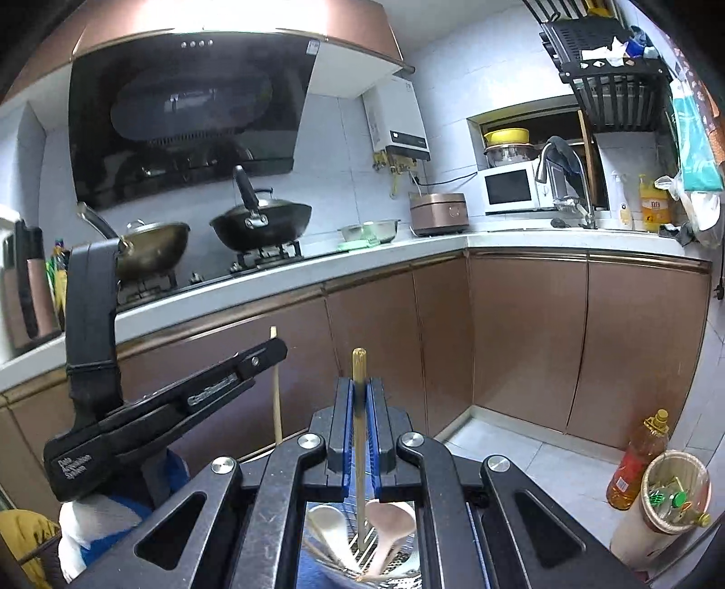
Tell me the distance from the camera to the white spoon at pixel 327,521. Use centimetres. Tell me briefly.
It's about 23.1 centimeters away.

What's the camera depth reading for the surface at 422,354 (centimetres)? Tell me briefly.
85.1 centimeters, roughly.

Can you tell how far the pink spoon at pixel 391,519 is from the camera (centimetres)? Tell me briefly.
It's roughly 19.2 centimeters from the lens.

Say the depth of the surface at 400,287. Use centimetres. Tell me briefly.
Close to 75.6 centimeters.

